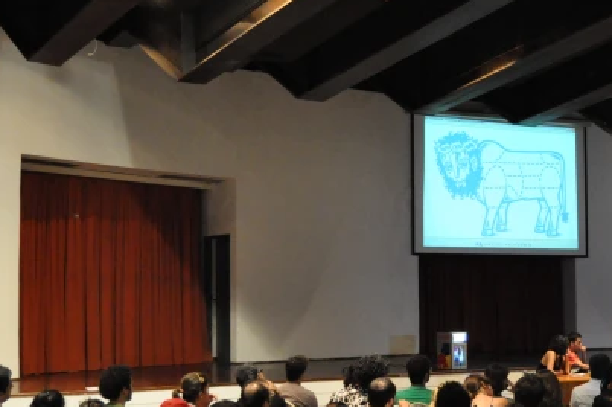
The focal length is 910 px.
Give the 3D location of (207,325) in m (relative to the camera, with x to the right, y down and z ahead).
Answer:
(-1.24, 1.56, 11.82)

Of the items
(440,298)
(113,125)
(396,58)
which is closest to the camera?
(396,58)

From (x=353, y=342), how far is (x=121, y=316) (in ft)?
9.45

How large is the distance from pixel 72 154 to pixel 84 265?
147cm

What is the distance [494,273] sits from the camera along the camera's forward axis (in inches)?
549

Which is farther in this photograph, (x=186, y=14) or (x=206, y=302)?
(x=206, y=302)

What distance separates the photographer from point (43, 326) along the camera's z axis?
10.4 metres

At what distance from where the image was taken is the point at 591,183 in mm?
12914

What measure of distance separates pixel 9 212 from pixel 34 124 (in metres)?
0.93

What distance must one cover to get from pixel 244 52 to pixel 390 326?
5.02 metres

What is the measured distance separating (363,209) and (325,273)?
977 millimetres

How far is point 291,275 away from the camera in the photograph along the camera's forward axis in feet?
37.3

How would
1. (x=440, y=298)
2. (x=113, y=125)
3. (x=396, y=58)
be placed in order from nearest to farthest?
(x=396, y=58) < (x=113, y=125) < (x=440, y=298)

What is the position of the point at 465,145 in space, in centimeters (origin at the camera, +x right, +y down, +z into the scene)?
(205, -75, 1173)

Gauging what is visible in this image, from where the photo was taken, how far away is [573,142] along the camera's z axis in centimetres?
1219

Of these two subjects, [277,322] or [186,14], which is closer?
[186,14]

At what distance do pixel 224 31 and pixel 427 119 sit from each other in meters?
4.14

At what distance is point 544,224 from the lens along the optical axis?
11859 mm

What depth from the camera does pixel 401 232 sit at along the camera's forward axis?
12.1m

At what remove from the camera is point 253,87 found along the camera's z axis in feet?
36.7

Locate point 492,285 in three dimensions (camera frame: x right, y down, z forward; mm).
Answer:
(2884, 1267, 13922)

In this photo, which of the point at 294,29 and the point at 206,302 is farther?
the point at 206,302

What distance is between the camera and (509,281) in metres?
14.0
